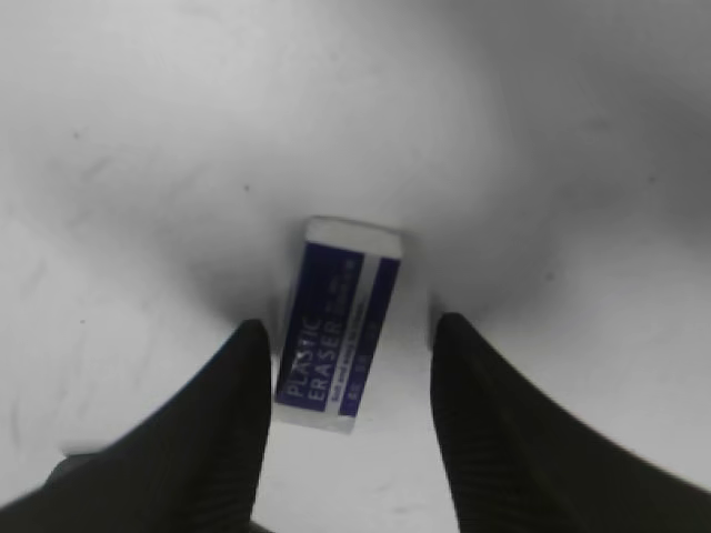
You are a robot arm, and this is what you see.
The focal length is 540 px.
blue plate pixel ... Not in this picture
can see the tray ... False
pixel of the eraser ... (339, 338)
